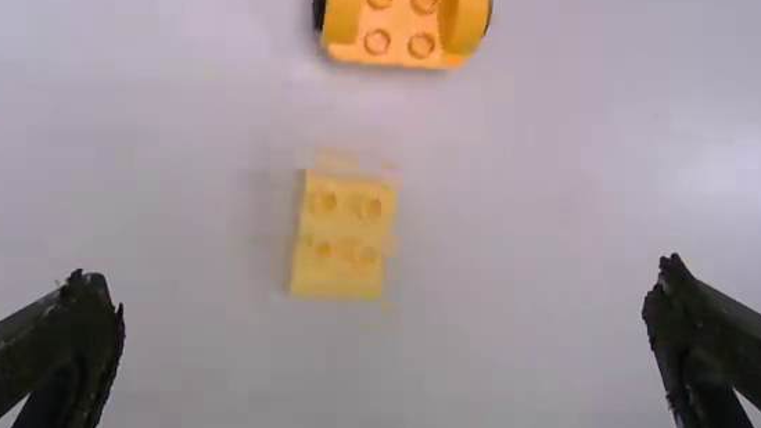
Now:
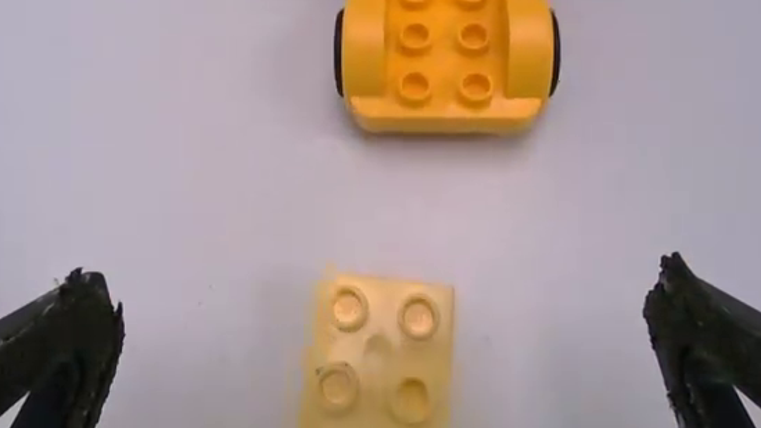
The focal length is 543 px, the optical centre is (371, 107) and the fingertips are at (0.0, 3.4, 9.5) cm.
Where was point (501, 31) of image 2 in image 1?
out of view
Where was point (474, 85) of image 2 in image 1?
[423, 42]
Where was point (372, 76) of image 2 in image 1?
[347, 28]
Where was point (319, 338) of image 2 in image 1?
[309, 223]
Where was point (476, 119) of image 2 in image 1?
[420, 67]
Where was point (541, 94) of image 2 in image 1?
[472, 50]
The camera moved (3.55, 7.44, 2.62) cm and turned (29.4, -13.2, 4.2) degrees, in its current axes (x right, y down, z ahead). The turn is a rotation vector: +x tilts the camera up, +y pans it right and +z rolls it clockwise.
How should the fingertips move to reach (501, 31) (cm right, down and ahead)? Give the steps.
In image 1: out of view, so can't triangulate
Depth ≈ 14.8 cm
Right of the camera = (x − centre x) × depth / focal length = (501 − 371) × 14.8 / 543 = 3.5 cm
Down from the camera = (y − centre y) × depth / focal length = (31 − 107) × 14.8 / 543 = -2.1 cm
From the fingertips = (right, down, depth) − fingertips = (3.5, -2.1, 14.8) − (0.0, 3.4, 9.5) = (3.5, -5.5, 5.3) cm
Is that point where the fingertips would close? no
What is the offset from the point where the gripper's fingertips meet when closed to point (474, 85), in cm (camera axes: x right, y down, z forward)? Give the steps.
In image 1: (423, 42)
Lens distortion: small
Corrected for the turn = (423, 42) rotated by (-29.4, 13.2, -4.2) degrees = (572, 329)
Disparity in y = 329 − 85 = 244 px
Pixels from centre = 329 − 107 = 222 px
Depth = (focal length × move down − pixels from centre × move ahead) / disparity = (543 × 7.44 − 222 × 2.62) / 244 = (4039.92 − 581.64) / 244 = 3458.28 / 244 = 14.2 cm
Right of the camera = (x − centre x) × depth / focal length = (474 − 371) × 14.2 / 543 = 2.7 cm
Down from the camera = (y − centre y) × depth / focal length = (85 − 107) × 14.2 / 543 = -0.6 cm
From the fingertips = (right, down, depth) − fingertips = (2.7, -0.6, 14.2) − (0.0, 3.4, 9.5) = (2.7, -4.0, 4.7) cm
Is that point where the fingertips would close? no
